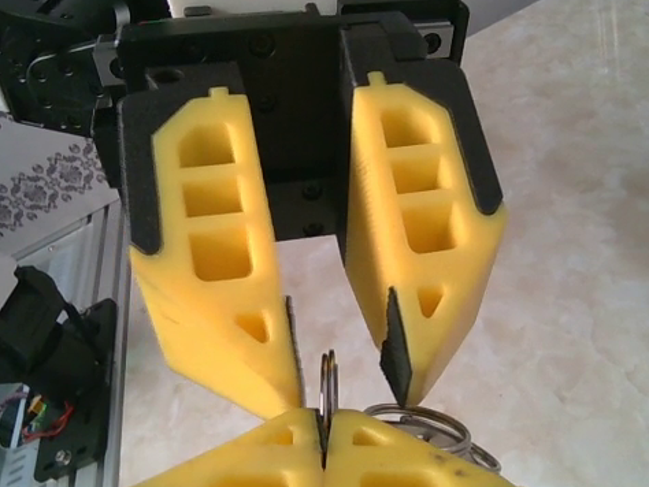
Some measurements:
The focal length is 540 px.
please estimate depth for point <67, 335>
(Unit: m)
about 0.514 meters
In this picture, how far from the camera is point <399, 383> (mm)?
about 101 millimeters
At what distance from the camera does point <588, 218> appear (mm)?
about 439 millimeters
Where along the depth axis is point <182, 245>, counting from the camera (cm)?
about 9.8 centimeters
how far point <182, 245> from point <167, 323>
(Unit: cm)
about 1.5 centimeters
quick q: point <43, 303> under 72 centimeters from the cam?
yes
